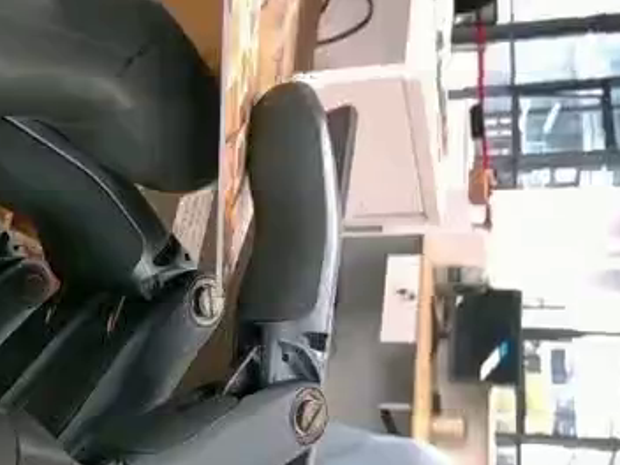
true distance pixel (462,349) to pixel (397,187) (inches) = 86.4
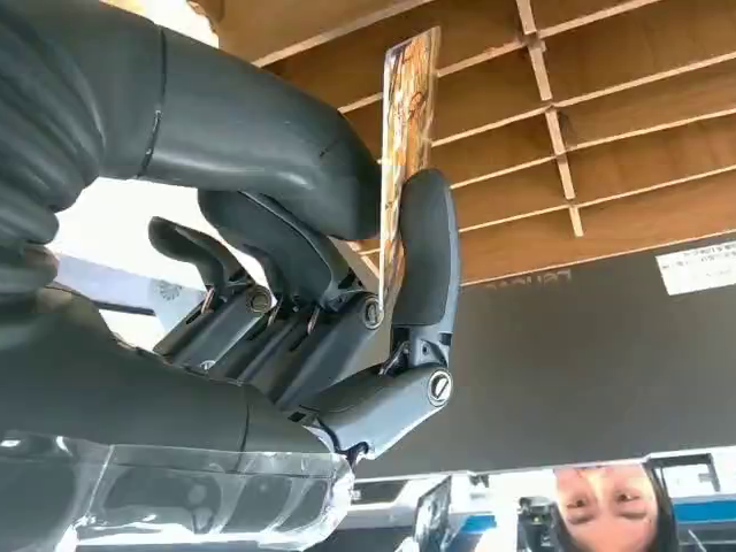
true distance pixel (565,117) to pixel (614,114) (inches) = 0.7
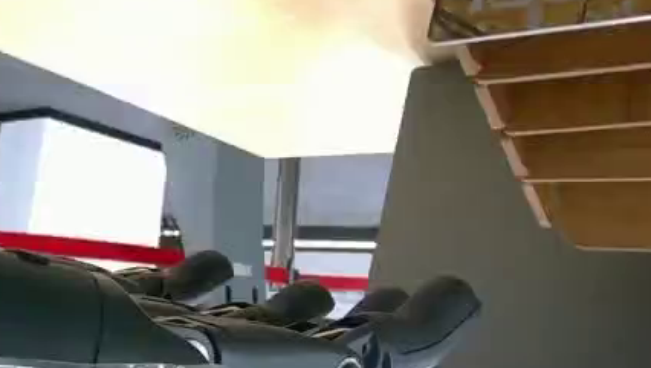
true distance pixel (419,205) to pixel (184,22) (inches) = 7.0
